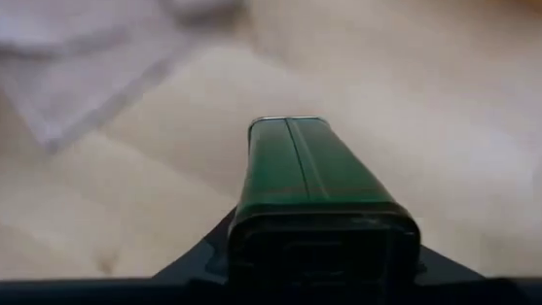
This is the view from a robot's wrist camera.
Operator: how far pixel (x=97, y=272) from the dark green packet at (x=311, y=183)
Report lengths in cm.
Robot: 24.4cm
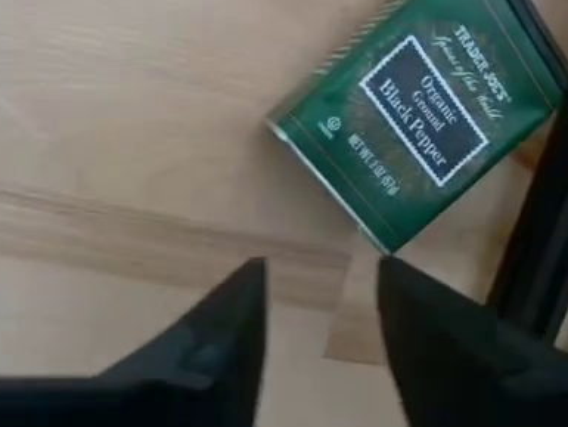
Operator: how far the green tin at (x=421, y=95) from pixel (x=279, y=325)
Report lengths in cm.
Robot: 11.6cm
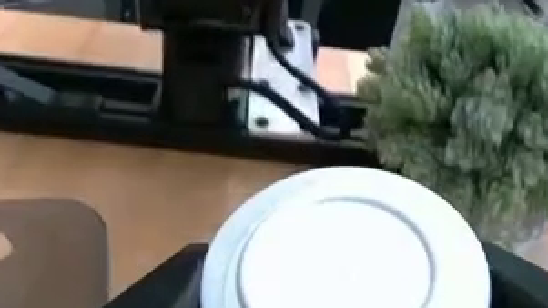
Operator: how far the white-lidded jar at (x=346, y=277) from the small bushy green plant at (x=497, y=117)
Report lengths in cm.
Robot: 25.2cm
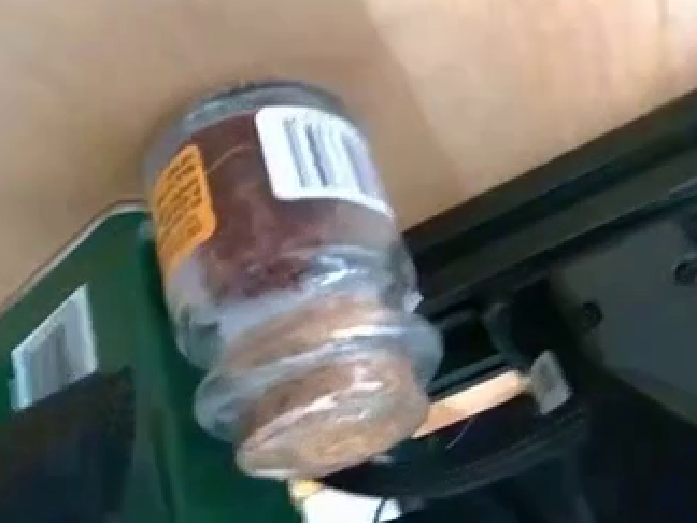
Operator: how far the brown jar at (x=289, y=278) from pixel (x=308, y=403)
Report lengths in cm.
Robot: 1.8cm
